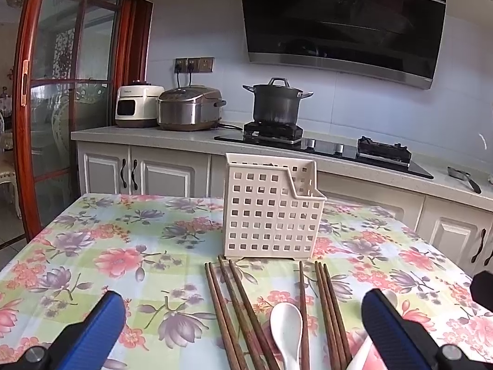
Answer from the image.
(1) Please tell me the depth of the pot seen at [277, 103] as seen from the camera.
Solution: The photo places the pot seen at [277, 103] at a depth of 105.8 cm.
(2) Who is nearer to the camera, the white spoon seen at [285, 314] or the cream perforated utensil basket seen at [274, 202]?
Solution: Between the white spoon seen at [285, 314] and the cream perforated utensil basket seen at [274, 202], the one that comes first in depth is the white spoon.
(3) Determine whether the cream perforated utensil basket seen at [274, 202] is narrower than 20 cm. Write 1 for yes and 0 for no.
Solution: 1
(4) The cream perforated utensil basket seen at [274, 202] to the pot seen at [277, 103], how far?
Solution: Taking depth into account, the cream perforated utensil basket seen at [274, 202] and the pot seen at [277, 103] are 78.0 cm apart.
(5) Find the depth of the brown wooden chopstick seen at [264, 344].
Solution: Looking through the camera, the brown wooden chopstick seen at [264, 344] is about 27.0 cm away.
